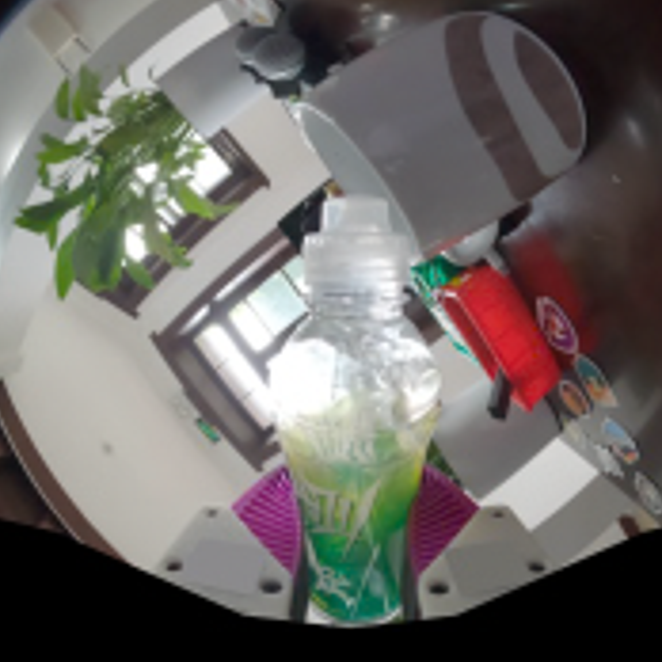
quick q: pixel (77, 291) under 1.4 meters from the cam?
No.
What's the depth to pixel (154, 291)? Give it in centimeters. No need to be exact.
344
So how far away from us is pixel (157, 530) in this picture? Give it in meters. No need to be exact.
2.25
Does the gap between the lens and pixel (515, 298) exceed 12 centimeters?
Yes.
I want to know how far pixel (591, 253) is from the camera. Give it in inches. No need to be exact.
5
